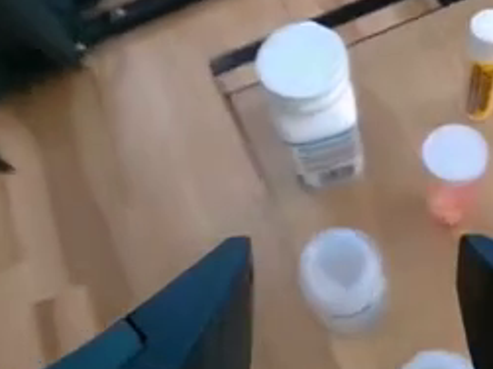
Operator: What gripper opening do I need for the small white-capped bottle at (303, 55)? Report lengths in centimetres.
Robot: 3.7 cm.
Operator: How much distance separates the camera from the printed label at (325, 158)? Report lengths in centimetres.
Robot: 30.1 cm.
